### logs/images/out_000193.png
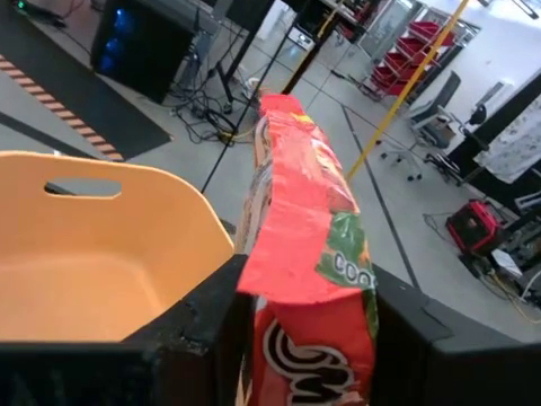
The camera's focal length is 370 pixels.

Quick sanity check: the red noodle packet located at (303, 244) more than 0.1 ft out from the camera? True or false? True.
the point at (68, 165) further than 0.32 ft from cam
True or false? True.
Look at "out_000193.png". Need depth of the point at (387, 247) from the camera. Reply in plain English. It's roughly 8.4 ft from the lens.
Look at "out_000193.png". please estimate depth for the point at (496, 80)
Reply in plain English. 15.9 ft or so.
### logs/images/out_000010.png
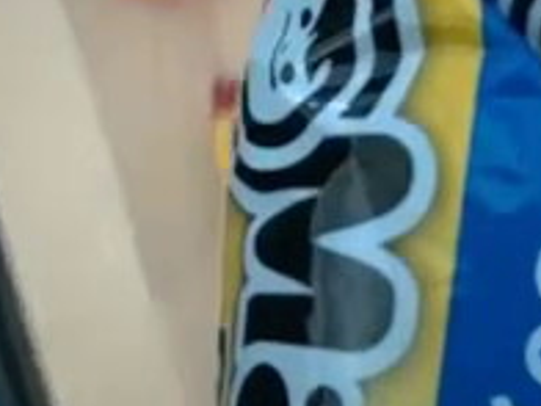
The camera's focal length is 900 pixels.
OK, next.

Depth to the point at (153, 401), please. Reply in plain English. 0.9 ft.
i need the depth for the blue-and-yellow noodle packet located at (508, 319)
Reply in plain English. Roughly 0.2 ft.
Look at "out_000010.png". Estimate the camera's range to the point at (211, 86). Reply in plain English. The point at (211, 86) sits about 0.9 ft away.
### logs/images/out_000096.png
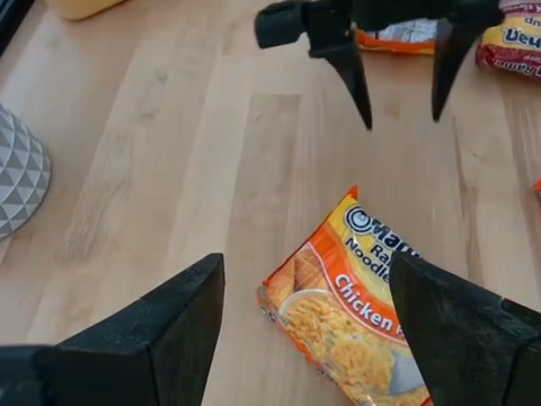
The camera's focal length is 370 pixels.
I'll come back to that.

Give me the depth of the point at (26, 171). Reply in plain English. Around 1.0 ft.
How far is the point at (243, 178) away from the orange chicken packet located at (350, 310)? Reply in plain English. approx 0.5 ft
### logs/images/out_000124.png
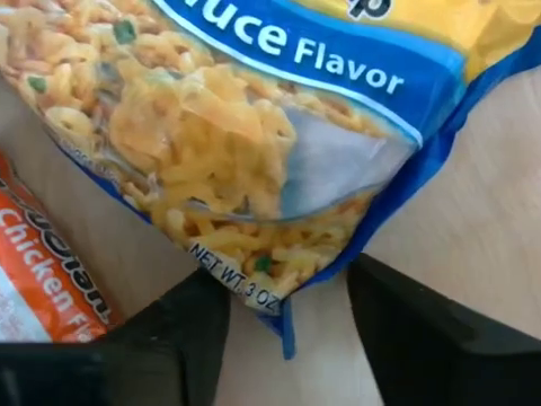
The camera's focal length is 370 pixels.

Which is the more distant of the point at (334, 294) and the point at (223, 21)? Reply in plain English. the point at (334, 294)
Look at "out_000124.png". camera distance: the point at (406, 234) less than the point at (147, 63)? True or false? False.
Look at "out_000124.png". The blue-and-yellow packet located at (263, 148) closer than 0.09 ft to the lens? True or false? False.
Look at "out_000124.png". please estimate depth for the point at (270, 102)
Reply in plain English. Maybe 0.2 ft.
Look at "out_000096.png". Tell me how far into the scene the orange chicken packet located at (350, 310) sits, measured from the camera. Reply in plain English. 0.8 ft, roughly.
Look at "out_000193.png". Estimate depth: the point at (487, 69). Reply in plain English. Its depth is about 15.9 ft.
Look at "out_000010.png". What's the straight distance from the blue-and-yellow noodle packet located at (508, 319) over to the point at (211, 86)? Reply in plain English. Best guess: 0.8 ft.
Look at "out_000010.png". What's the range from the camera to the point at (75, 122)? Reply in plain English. The point at (75, 122) sits about 1.0 ft away.
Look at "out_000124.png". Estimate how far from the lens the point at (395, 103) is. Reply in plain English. The camera is 0.2 ft from the point at (395, 103).
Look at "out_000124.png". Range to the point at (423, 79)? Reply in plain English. Its depth is about 0.2 ft.
